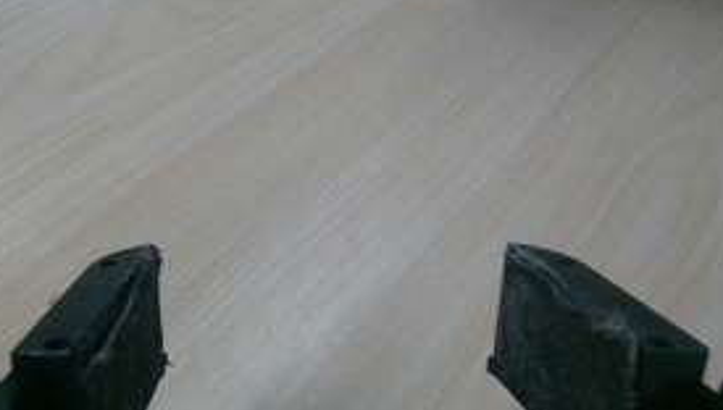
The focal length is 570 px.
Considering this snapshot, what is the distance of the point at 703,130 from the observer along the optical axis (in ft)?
0.751

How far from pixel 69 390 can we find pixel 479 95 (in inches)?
7.53

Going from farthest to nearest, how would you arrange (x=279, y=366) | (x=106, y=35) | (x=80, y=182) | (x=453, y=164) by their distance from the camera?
(x=106, y=35), (x=453, y=164), (x=80, y=182), (x=279, y=366)

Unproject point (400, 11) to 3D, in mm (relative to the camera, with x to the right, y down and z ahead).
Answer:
(16, -84, 258)

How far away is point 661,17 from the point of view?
28.0 cm

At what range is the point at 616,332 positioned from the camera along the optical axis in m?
0.074

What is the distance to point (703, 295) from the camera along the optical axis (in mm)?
177

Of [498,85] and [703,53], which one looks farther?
[703,53]

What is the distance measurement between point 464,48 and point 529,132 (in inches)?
2.04

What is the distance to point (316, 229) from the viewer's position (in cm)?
17.2

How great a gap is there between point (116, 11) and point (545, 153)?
7.04 inches

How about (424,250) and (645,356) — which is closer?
(645,356)

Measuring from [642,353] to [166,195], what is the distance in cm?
14.0

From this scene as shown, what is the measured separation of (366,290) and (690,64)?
0.183 metres

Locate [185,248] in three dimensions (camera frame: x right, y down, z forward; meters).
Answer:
(-0.051, 0.013, 0.160)

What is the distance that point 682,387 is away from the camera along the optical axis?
7.1 cm

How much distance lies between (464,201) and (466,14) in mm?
111

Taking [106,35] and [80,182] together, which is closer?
[80,182]

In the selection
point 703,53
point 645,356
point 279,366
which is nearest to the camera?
point 645,356

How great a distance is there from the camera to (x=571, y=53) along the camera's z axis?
251mm

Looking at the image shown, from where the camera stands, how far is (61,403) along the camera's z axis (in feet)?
0.202

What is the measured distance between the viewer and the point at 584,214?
0.192 meters

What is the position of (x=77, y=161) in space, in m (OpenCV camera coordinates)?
(-0.092, -0.014, 0.176)
